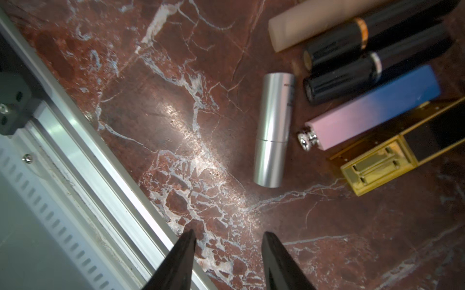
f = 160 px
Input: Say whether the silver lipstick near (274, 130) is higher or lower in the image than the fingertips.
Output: higher
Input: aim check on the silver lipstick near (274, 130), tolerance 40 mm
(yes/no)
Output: no
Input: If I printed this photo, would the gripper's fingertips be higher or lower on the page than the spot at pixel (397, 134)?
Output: lower
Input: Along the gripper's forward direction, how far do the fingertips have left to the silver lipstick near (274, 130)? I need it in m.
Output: about 0.044 m
